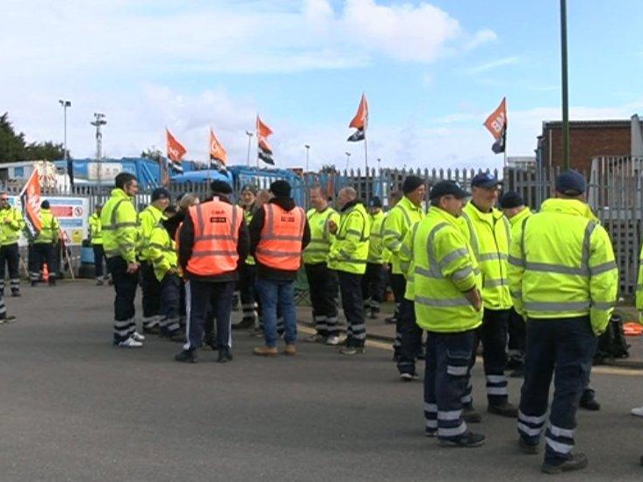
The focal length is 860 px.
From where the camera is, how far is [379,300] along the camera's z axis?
1428 centimetres

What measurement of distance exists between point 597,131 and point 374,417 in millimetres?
32502

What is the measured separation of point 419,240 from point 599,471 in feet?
7.03

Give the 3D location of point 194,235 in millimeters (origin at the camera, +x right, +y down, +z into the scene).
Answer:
(-1477, -62, 10108)

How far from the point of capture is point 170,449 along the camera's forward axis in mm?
6398

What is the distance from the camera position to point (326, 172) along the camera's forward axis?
17.3 metres

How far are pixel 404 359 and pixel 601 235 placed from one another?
3.42m

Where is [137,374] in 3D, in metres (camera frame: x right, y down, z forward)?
(-1.97, 1.43, 9.31)

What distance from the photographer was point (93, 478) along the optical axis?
5.74 metres

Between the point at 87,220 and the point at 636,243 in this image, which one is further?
the point at 87,220

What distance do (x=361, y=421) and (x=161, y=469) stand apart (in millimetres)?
1961

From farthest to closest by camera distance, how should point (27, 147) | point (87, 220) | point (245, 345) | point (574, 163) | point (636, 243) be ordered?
point (27, 147) → point (574, 163) → point (87, 220) → point (636, 243) → point (245, 345)

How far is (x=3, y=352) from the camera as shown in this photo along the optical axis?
10731 mm

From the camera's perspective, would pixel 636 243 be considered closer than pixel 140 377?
No

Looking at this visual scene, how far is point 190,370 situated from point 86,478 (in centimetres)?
383

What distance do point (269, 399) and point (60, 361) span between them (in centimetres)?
323

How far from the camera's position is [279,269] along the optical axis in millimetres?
10334

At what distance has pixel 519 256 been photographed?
6200 mm

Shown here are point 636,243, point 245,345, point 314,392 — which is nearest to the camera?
point 314,392

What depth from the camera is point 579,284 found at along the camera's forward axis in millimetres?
5839

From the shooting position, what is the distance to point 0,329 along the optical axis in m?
12.9

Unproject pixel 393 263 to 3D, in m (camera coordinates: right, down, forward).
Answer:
(0.85, 0.27, 10.04)

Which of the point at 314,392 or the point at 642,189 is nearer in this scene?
the point at 314,392
